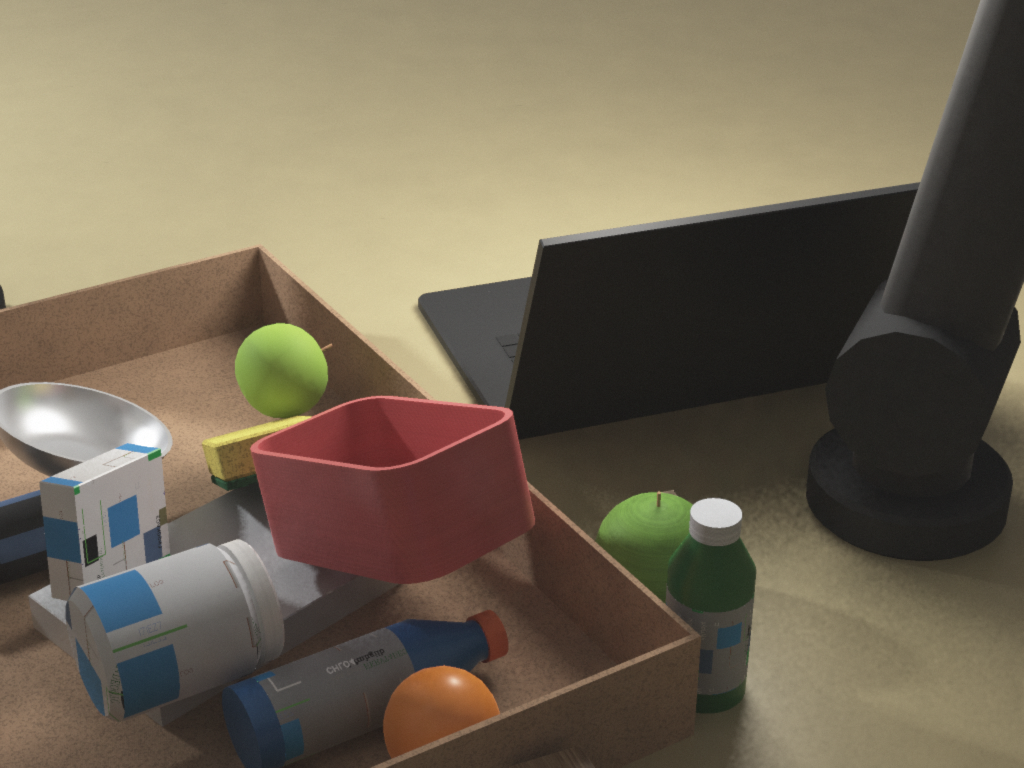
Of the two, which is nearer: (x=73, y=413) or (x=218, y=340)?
(x=73, y=413)

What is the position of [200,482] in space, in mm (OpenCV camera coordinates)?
(-226, 72, 1266)

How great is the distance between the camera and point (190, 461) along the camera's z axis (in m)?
1.290

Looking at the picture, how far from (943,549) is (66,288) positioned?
794 millimetres

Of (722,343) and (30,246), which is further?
(30,246)

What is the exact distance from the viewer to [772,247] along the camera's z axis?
1.227 m

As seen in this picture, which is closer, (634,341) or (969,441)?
(969,441)

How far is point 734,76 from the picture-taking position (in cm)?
198.4

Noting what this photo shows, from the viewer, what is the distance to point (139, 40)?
2082 mm

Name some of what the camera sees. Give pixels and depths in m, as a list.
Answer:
- box [104, 517]: 1.072 m
- bowl [72, 425]: 1.231 m

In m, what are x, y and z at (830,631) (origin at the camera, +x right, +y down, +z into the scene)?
(0.206, 0.160, 1.126)

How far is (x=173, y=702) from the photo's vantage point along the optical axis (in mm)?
1002

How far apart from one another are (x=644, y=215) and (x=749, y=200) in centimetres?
11.0

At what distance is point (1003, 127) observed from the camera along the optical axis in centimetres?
104.7

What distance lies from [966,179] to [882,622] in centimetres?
29.0

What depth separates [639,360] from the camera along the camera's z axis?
128.8 cm

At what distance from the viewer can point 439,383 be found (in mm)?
1394

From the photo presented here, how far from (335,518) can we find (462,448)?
0.299ft
